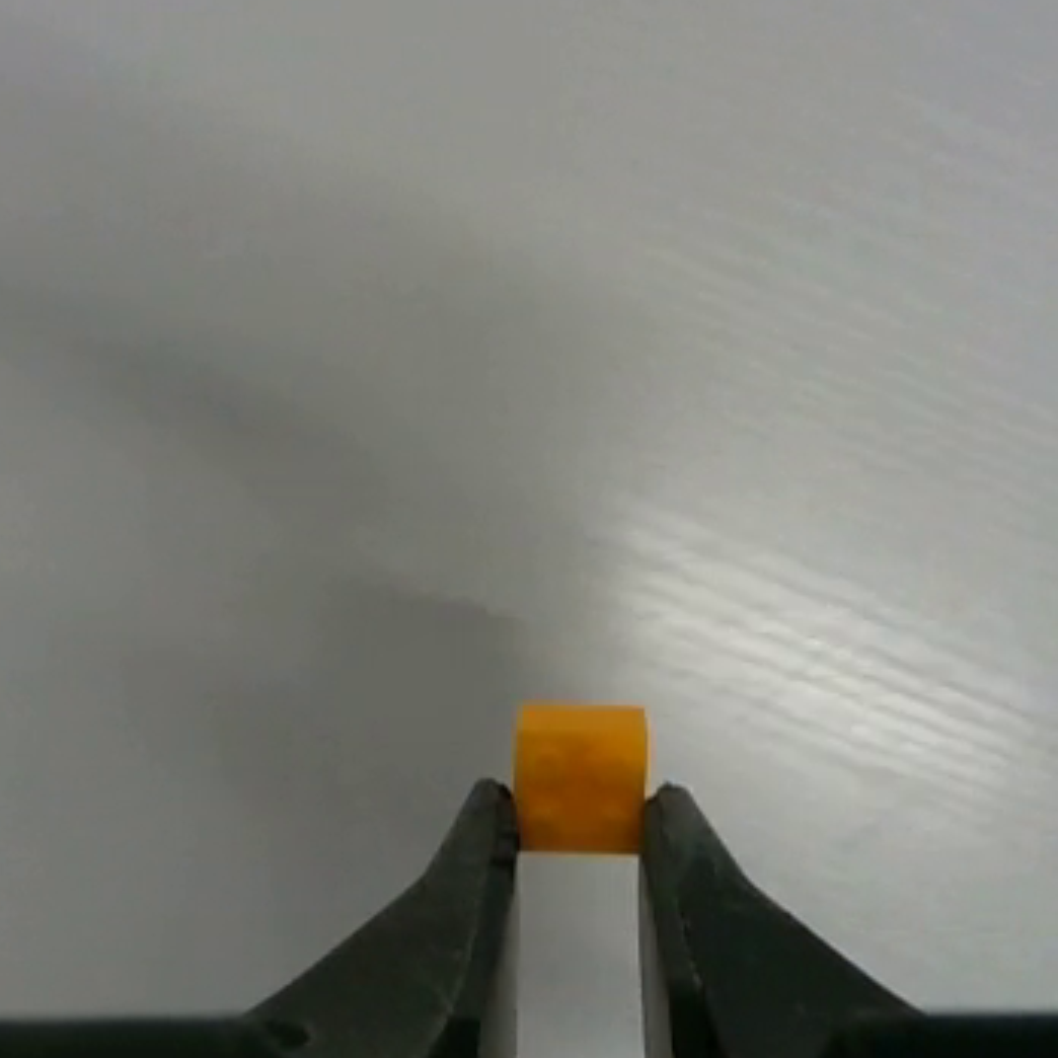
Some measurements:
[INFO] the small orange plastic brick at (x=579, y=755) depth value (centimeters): 14
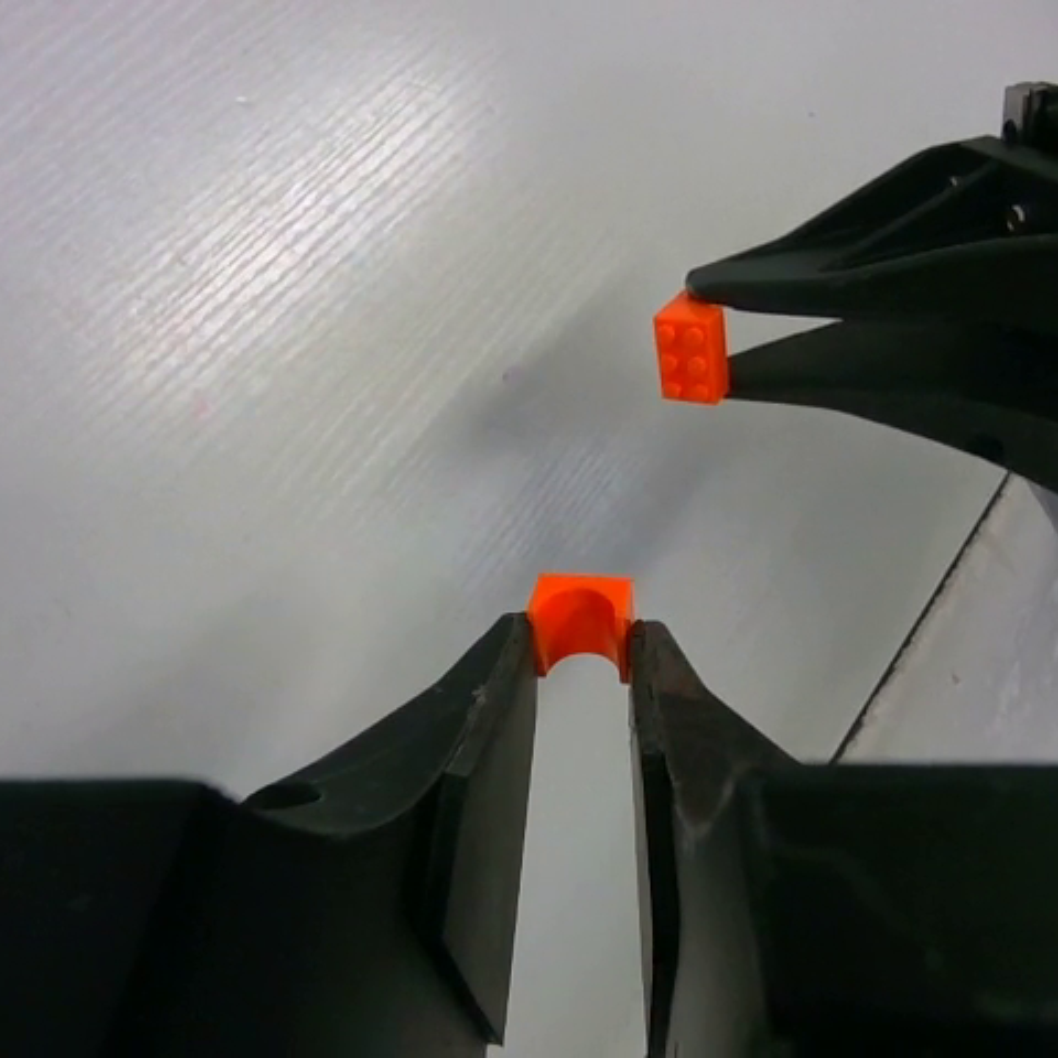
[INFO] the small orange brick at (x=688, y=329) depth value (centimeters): 22
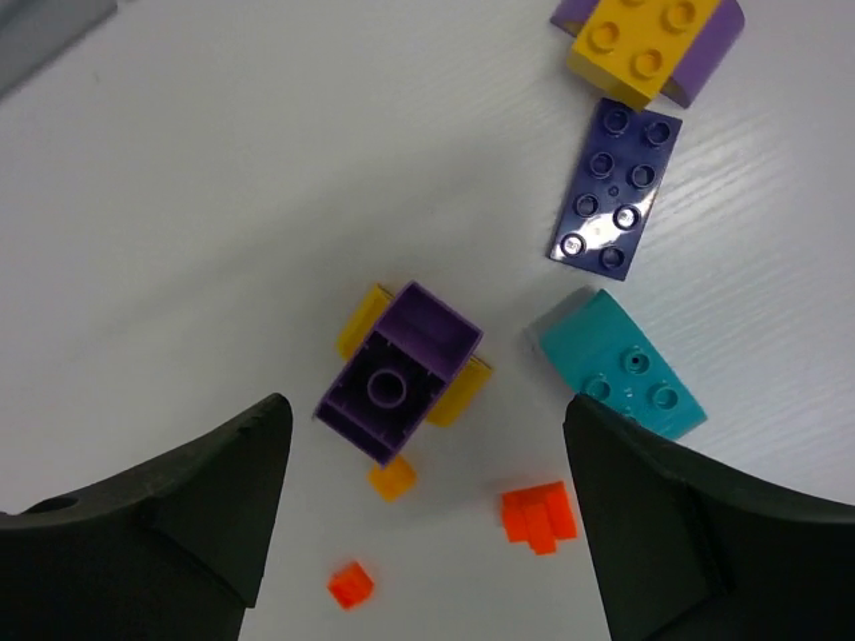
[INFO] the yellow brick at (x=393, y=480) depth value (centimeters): 23
